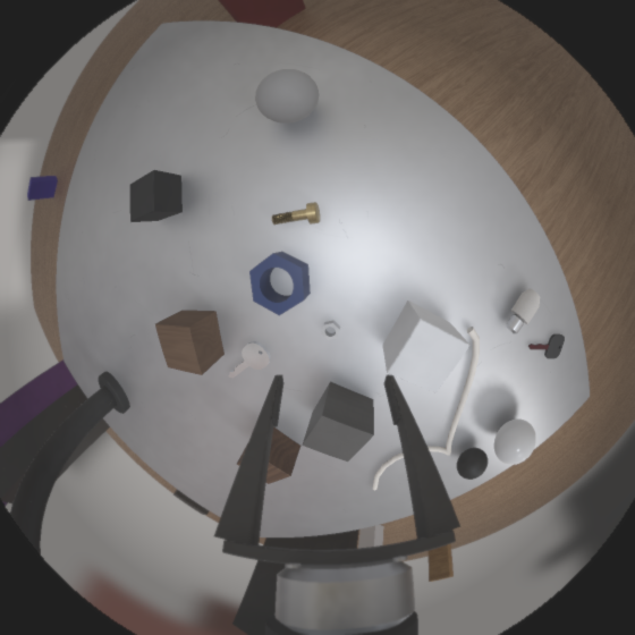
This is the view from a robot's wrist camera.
Prompt: The cube located at 423,348 is to the right of the end effector, true? Write 1 for yes and 0 for no.
Response: 1

Prompt: Looking at the gripper, is the nut located at 267,289 off to its left or its right?
Response: From what I can see, left.

Prompt: How far left or right of the fingertips is the point at 281,228?
Response: Roughly 38 mm to the left for the point at 281,228.

Prompt: aim check on the block located at 191,340, tolerance 50 mm
Write 1 for yes and 0 for no.
Response: 0

Prompt: Tell me the gap between the fingertips and the block located at 280,457.
Response: The gap is 138 mm.

Prompt: In a straight line, how far is the block located at 340,423 from the fingertips?
Response: 45 mm from the fingertips.

Prompt: Which of these is nearer to the robot's fingertips: the bolt or the nut located at 328,333?
Response: The nut.

Prompt: To get my fingers lined up with the point at 109,212, which way and how far do I move sideways?
Response: Estimate: 280 mm to the left.

